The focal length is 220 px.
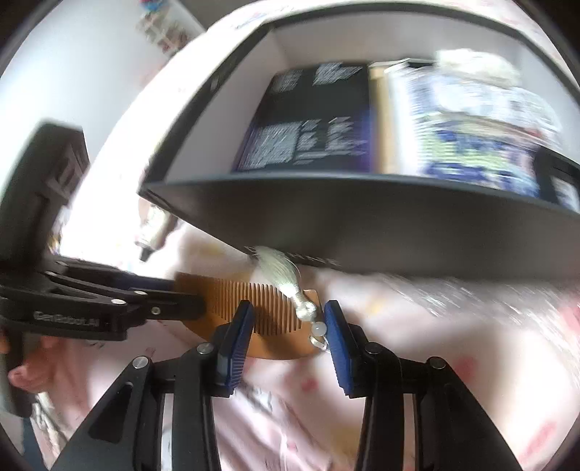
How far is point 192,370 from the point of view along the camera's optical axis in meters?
0.063

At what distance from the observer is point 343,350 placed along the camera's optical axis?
78 mm

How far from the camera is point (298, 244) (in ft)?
0.376

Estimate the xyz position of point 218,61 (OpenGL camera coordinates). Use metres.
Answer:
(-0.155, 0.427, -0.364)

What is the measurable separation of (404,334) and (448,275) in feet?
0.140

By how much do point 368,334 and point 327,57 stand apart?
0.291 m

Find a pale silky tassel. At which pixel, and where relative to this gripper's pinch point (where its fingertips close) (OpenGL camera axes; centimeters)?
[281, 272], offset (-0.4, 2.2, -0.7)

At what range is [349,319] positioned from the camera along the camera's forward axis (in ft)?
0.425

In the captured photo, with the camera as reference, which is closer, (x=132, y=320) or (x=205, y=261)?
(x=132, y=320)

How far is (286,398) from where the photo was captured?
0.126m

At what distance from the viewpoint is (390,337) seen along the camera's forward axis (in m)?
0.114

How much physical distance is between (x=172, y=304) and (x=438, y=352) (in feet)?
0.545

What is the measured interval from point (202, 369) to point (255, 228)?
6.9 centimetres

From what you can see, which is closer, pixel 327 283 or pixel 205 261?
pixel 327 283

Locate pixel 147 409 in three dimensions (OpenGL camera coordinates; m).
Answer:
(-0.044, -0.051, -0.046)

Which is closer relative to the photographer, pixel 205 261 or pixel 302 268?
pixel 302 268

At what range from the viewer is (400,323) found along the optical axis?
0.376 ft

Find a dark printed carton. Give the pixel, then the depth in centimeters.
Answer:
(308,120), 14.8 centimeters

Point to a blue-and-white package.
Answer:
[471, 120]

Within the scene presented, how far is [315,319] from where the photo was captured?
4.87 inches
